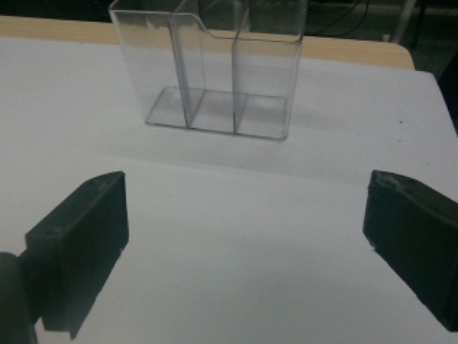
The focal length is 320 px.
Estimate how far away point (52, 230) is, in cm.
6.5
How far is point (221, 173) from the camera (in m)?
0.242
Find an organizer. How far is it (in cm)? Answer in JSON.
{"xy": [212, 54], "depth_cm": 21.3}
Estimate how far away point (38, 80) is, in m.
0.343
